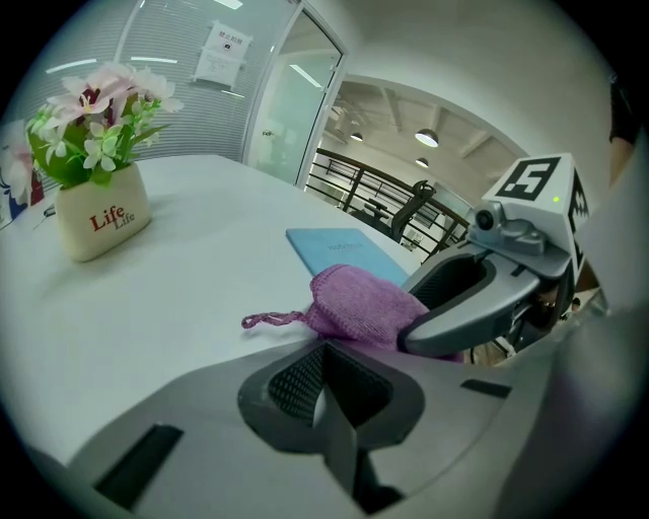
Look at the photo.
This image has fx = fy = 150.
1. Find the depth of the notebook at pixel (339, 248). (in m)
0.214
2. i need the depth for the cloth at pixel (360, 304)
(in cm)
8.9
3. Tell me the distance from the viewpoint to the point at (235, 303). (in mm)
112
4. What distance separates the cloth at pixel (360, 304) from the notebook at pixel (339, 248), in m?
0.132
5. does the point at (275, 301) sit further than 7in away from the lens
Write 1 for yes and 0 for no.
0
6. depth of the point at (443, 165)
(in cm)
333.0
